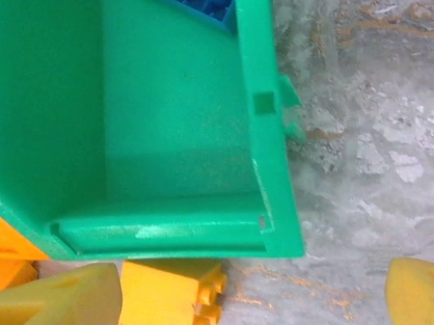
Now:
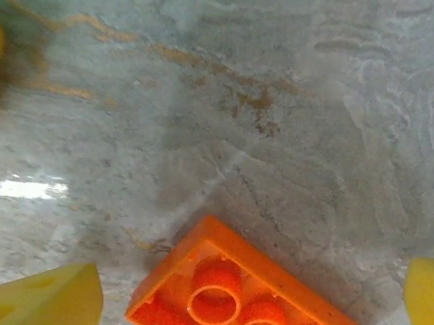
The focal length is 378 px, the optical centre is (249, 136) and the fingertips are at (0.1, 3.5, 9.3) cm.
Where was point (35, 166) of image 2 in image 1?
out of view
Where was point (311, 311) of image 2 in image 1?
out of view
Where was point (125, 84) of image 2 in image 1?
[277, 296]
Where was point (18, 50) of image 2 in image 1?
[231, 283]
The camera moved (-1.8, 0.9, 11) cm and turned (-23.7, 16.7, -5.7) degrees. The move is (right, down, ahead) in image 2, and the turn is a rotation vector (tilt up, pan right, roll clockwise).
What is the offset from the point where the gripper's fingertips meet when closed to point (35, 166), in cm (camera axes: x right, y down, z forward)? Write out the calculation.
In image 1: out of view, so can't triangulate
Depth by eye: about 9.3 cm
Right of the camera = (x - centre x) * depth / focal length = (35 - 249) * 9.3 / 378 = -5.3 cm
Down from the camera = (y - centre y) * depth / focal length = (166 - 136) * 9.3 / 378 = 0.7 cm
From the fingertips = (right, down, depth) - fingertips = (-5.3, 0.7, 9.3) - (0.1, 3.5, 9.3) = (-5.4, -2.8, 0.0) cm
Between the fingers? no
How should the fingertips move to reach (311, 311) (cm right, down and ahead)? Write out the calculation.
In image 1: out of view, so can't triangulate
Depth by eye: about 9.8 cm
Right of the camera = (x - centre x) * depth / focal length = (311 - 249) * 9.8 / 378 = 1.6 cm
Down from the camera = (y - centre y) * depth / focal length = (311 - 136) * 9.8 / 378 = 4.5 cm
From the fingertips = (right, down, depth) - fingertips = (1.6, 4.5, 9.8) - (0.1, 3.5, 9.3) = (1.5, 1.0, 0.5) cm
Between the fingers? maybe
